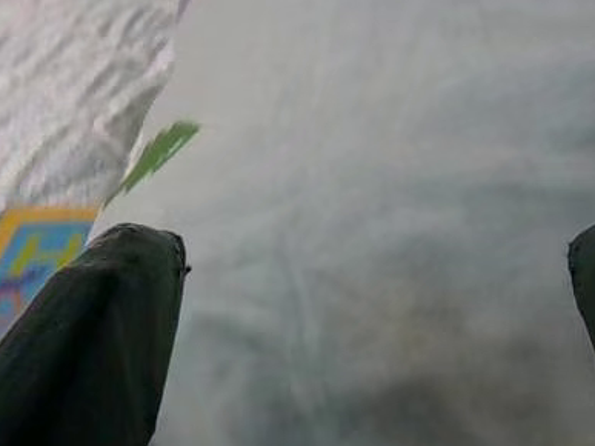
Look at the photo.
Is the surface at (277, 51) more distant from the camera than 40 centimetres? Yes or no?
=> no
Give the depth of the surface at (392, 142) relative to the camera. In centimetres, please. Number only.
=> 18.1
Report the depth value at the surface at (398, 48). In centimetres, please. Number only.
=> 19.6
